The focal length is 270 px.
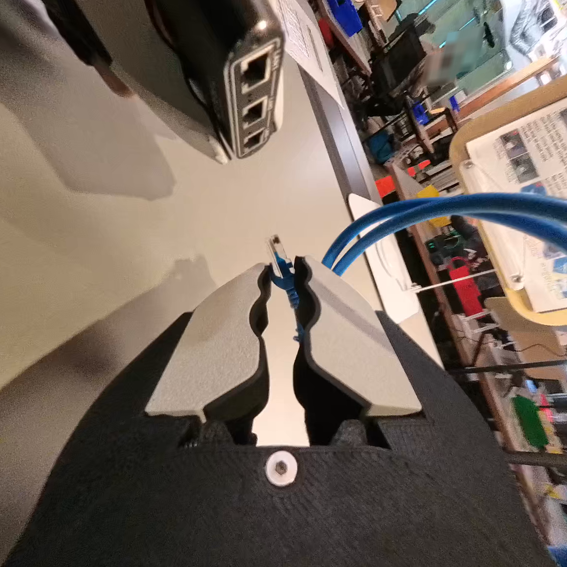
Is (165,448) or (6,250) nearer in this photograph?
(165,448)

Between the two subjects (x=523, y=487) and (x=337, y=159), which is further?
(x=523, y=487)

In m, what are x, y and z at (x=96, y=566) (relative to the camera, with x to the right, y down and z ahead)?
(-0.027, 0.042, 0.040)

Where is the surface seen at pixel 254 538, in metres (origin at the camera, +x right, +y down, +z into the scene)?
(-0.005, 0.040, 0.042)

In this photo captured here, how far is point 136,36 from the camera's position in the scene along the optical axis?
0.105 metres

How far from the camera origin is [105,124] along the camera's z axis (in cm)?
17.7

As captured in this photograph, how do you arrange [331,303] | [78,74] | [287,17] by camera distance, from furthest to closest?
[287,17] → [78,74] → [331,303]

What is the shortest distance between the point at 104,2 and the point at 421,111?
4.527 m

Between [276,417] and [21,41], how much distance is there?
0.284 meters

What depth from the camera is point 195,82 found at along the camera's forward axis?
119 millimetres

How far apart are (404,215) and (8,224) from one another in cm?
17.8

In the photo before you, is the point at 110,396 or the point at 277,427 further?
the point at 277,427

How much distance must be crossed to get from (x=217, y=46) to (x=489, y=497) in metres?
0.128

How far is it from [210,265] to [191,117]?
103 mm

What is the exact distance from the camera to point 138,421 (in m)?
0.062

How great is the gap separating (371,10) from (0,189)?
5.359 m

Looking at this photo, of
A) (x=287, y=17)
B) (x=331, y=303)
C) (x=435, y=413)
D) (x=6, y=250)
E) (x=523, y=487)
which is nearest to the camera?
(x=435, y=413)

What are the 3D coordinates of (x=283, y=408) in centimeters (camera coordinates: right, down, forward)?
(0.0, 9.8, 20.9)

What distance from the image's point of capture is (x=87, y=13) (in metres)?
0.099

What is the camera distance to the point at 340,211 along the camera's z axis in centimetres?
40.3

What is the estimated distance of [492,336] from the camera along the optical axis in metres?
1.884

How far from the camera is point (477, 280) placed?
1883 mm

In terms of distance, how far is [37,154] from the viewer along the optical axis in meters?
0.144
